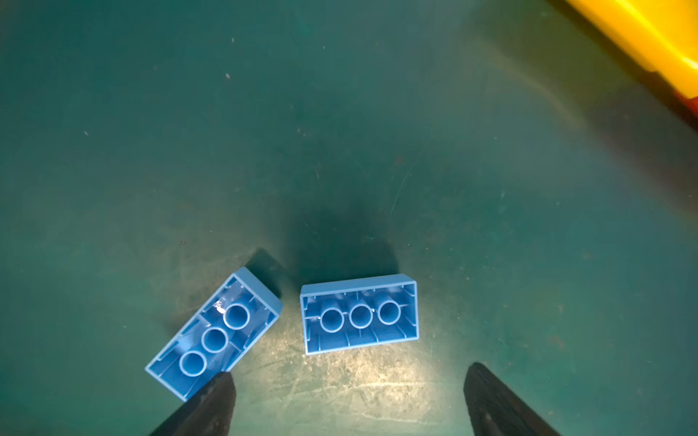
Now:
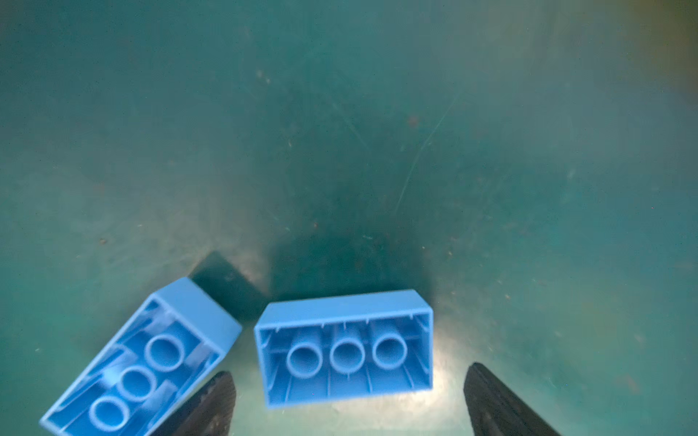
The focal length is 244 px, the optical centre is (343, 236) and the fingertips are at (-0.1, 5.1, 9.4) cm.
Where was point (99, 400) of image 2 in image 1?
[187, 353]
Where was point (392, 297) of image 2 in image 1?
[389, 277]
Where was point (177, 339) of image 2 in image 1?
[245, 307]
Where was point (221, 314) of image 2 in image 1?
[270, 293]
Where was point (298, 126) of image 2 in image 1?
[323, 164]
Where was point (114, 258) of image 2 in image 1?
[190, 255]
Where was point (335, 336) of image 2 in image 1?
[351, 304]
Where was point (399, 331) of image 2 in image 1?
[394, 300]
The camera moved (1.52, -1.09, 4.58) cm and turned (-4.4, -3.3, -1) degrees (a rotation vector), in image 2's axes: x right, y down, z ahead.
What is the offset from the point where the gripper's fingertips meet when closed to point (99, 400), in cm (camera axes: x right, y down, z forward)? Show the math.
Same point in image 1: (187, 353)
Lens distortion: small
With the camera's turn undone = (187, 353) rotated by (4.4, 3.3, 1) degrees = (209, 325)
Shift in x = 209 - 99 = 110 px
Pixels from centre = 209 - 343 = -134 px
Depth = (focal length × move right - pixels from centre × move ahead) / shift = (244 × 1.52 - (-134) × 4.58) / 110 = (370.88 - (-613.72)) / 110 = 984.6 / 110 = 9.0 cm
Right of the camera ≈ -9.1 cm
Down from the camera ≈ 5.6 cm
Offset = (right, down, depth) - fingertips = (-9.1, 5.6, 9.0) - (-0.1, 5.1, 9.4) = (-9.0, 0.5, -0.4) cm
If I closed now, would that point be between the fingertips? no
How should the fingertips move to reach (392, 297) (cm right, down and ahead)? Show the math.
Same point in image 1: (389, 277)
Lens distortion: small
With the camera's turn undone = (389, 277) rotated by (4.4, 3.3, 1) degrees = (403, 259)
Shift in y = 259 - 297 = -38 px
Pixels from centre = 259 - 236 = 23 px
Depth = (focal length × move down - pixels from centre × move ahead) / shift = (244 × (-1.09) - 23 × 4.58) / (-38) = (-265.96 - 105.34) / (-38) = -371.3 / (-38) = 9.8 cm
Right of the camera ≈ 1.9 cm
Down from the camera ≈ 2.3 cm
Offset = (right, down, depth) - fingertips = (1.9, 2.3, 9.8) - (-0.1, 5.1, 9.4) = (2.0, -2.8, 0.4) cm
If I closed now, would that point be between the fingertips? no
